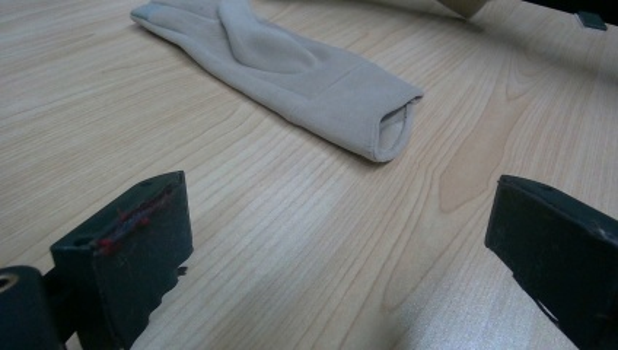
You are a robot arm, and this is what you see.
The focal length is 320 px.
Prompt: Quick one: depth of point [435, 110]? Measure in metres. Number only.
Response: 0.209

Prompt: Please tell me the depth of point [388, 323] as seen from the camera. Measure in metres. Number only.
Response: 0.115

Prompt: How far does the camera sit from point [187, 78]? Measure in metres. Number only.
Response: 0.215

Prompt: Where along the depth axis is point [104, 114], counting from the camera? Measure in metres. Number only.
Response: 0.183

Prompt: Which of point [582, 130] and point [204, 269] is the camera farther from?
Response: point [582, 130]

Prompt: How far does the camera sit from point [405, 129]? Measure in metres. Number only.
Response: 0.192

